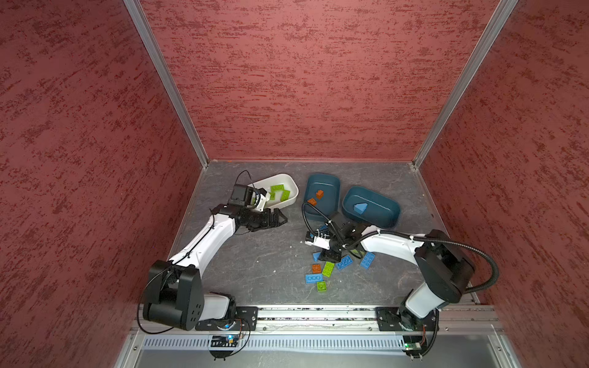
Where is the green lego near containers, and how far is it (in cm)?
(276, 188), 112.4 cm
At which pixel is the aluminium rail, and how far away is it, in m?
(279, 320), 0.761 m
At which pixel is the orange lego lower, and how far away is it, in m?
(316, 269), 0.850 m
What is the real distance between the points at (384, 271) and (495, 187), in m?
0.495
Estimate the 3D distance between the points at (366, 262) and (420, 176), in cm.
67.5
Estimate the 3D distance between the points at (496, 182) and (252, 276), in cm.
94.3
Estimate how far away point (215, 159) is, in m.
1.289
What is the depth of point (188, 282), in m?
0.416
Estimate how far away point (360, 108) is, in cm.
102.6
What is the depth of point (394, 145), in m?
1.205
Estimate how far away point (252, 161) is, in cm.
126.1
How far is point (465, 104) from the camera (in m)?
0.936
